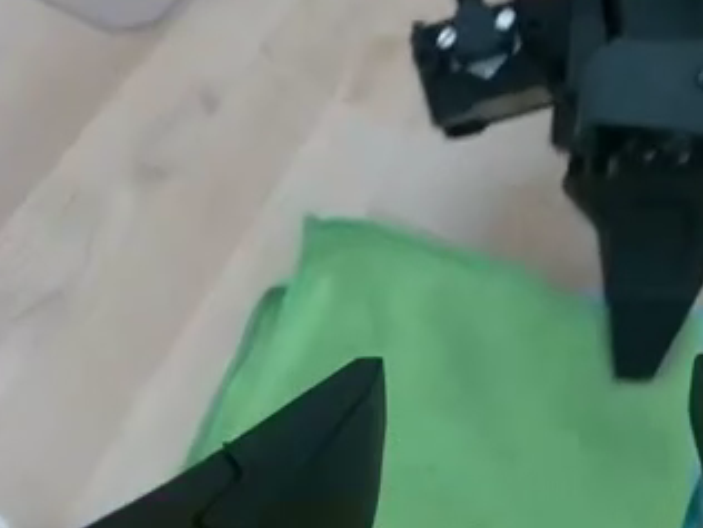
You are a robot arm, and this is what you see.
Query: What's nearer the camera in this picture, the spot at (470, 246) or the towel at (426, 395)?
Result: the towel at (426, 395)
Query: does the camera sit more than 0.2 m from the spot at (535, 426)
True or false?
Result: true
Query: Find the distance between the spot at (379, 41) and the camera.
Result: It's roughly 41.0 cm from the lens.
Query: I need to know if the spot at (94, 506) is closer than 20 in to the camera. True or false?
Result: true
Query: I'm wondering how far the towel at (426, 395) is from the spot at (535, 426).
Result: I'd say 4.5 cm.
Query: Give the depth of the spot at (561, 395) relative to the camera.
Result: Estimated at 27.7 cm.
